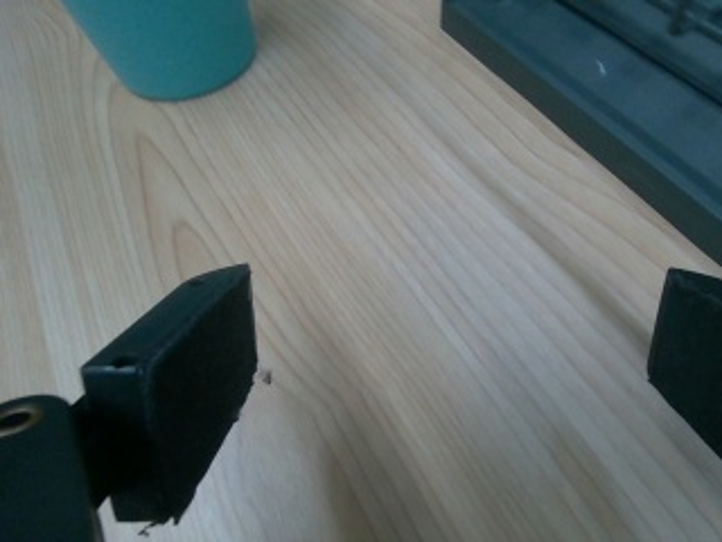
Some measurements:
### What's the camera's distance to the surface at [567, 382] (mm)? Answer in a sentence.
The distance between the lens and the surface at [567, 382] is 124 mm.

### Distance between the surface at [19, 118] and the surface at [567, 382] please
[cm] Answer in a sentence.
The actual distance between the surface at [19, 118] and the surface at [567, 382] is close to 22.9 cm.

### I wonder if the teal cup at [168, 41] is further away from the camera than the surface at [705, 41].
yes

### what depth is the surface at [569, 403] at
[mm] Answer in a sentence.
The camera is separated from the surface at [569, 403] by 122 mm.

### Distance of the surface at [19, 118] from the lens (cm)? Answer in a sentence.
From the lens, the surface at [19, 118] is about 20.9 cm away.

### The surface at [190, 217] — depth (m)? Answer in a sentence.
The camera sees the surface at [190, 217] at a depth of 0.170 m.

